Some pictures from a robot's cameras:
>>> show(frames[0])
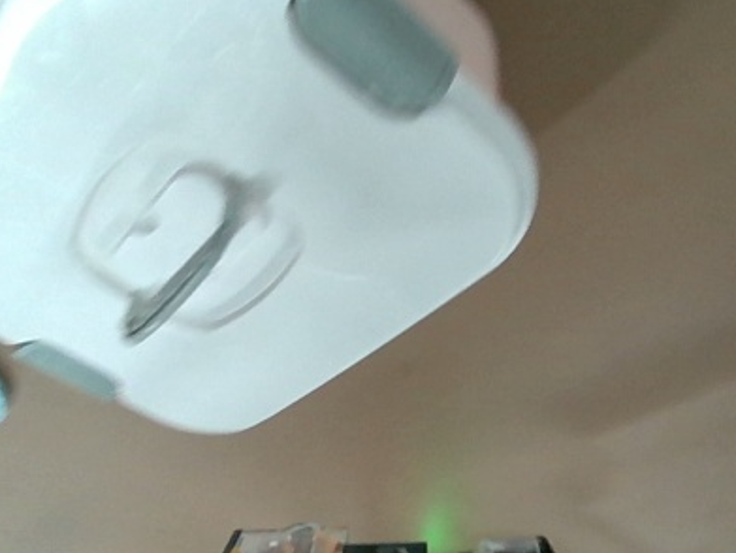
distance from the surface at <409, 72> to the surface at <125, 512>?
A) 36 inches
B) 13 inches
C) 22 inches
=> A)
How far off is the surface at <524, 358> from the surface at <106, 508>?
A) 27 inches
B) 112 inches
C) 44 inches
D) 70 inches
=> A)
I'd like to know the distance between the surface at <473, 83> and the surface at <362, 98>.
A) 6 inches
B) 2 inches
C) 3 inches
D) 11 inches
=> B)
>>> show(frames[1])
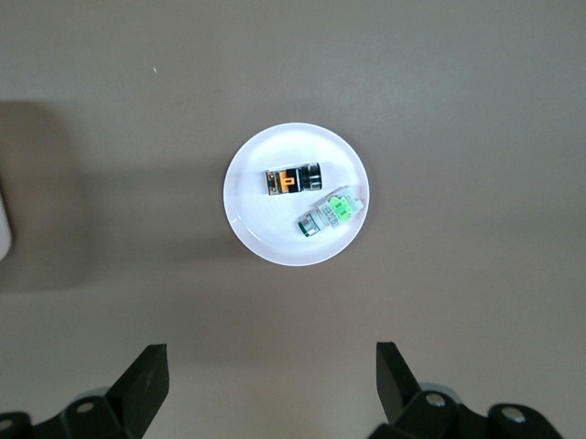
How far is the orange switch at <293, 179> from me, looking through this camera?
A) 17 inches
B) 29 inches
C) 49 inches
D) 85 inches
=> A)
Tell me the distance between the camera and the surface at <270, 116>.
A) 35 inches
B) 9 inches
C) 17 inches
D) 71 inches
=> C)
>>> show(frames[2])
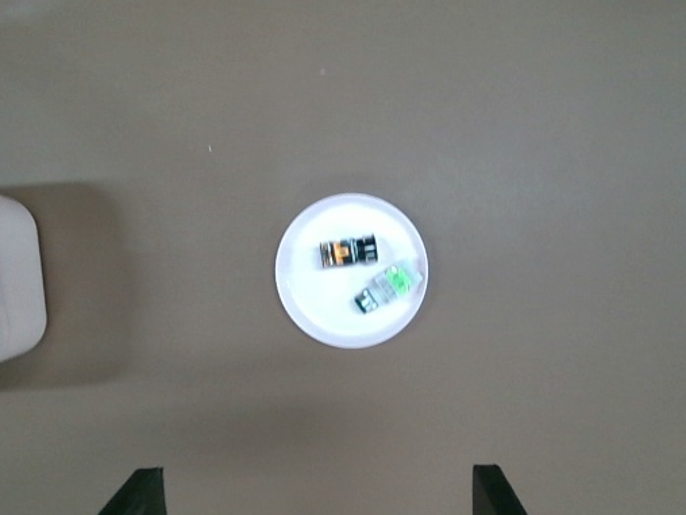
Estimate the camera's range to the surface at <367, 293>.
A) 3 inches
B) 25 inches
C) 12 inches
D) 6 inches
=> B)
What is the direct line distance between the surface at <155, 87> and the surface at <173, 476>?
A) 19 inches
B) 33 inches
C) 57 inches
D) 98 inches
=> A)
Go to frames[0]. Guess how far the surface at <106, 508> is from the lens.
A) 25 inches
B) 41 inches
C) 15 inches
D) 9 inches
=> B)
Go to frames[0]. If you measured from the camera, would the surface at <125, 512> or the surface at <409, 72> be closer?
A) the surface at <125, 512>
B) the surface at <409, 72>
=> B)
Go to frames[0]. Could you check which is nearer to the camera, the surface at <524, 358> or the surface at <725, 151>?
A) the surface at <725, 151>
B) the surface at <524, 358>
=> A)
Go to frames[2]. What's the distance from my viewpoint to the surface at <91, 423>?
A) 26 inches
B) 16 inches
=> A)
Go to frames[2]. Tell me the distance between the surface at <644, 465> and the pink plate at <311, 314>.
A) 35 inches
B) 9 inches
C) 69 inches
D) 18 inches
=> D)
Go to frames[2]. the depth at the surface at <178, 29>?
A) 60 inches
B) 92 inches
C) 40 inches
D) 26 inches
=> D)
